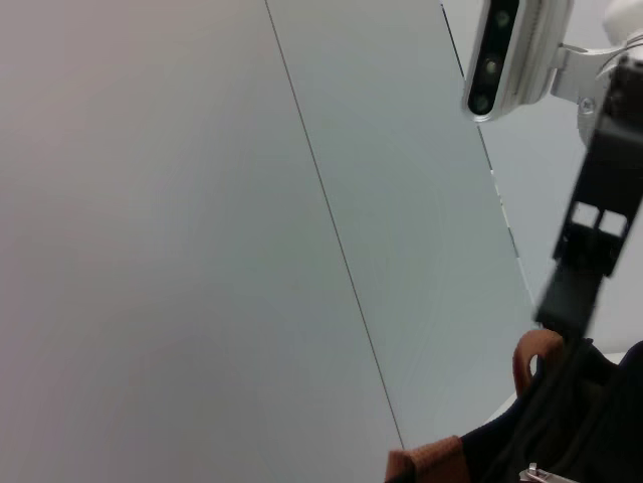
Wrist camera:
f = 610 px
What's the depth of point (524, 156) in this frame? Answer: It's roughly 89.7 cm from the lens.
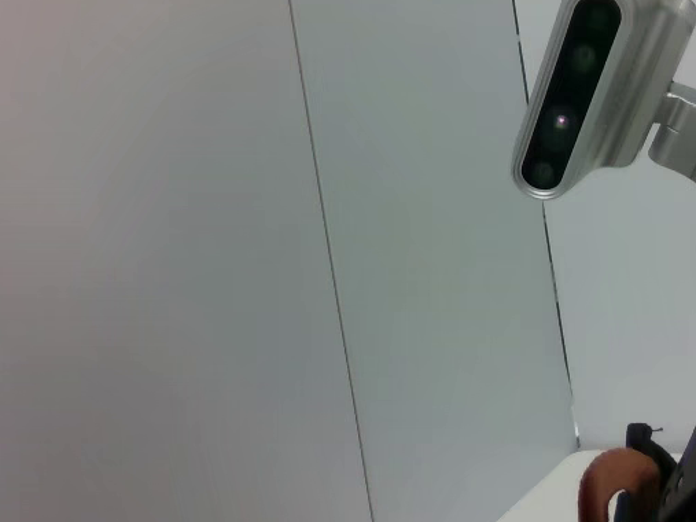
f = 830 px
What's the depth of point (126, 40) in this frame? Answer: It's roughly 49.9 cm from the lens.
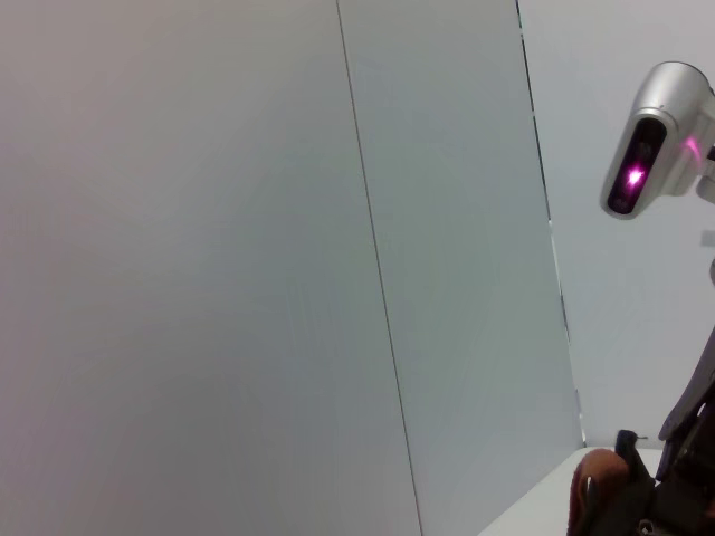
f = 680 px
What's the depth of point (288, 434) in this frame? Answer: It's roughly 56.1 cm from the lens.
